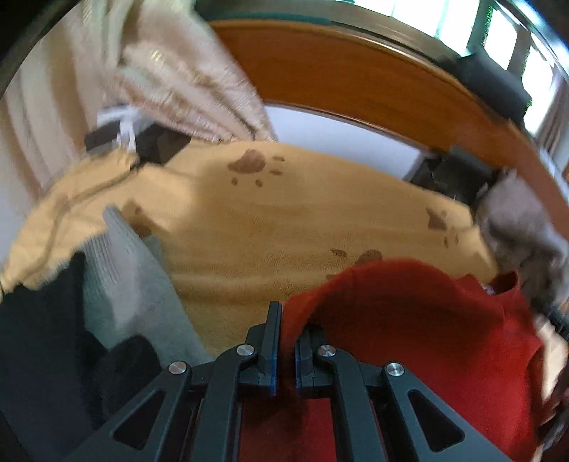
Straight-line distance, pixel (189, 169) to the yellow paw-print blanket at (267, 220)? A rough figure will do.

~11 centimeters

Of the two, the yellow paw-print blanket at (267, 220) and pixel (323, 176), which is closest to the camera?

the yellow paw-print blanket at (267, 220)

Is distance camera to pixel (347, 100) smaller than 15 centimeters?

no

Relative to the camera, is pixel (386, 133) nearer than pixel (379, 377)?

no

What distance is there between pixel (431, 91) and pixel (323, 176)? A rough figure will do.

~17 centimeters

